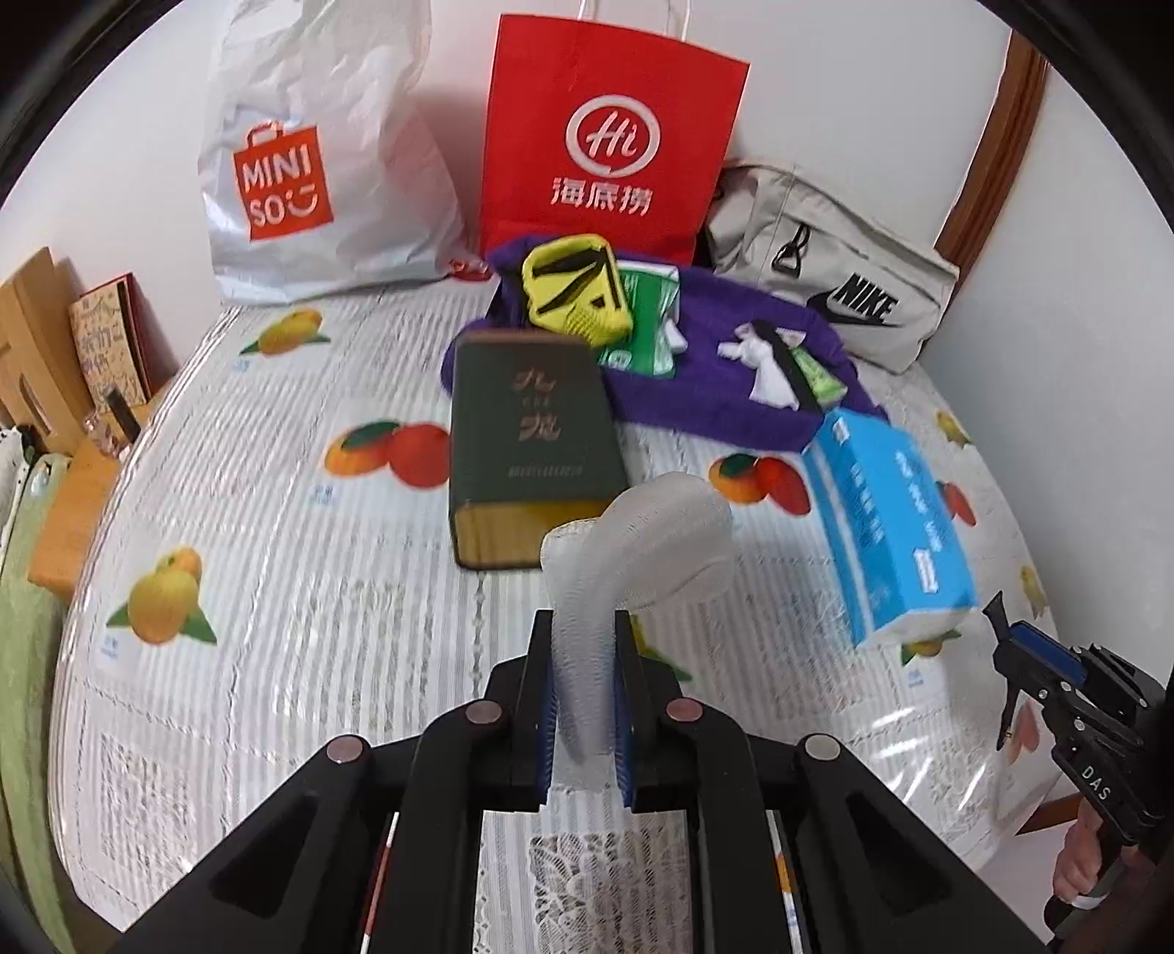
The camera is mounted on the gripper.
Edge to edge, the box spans 8cm.
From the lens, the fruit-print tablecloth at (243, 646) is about 17cm away.
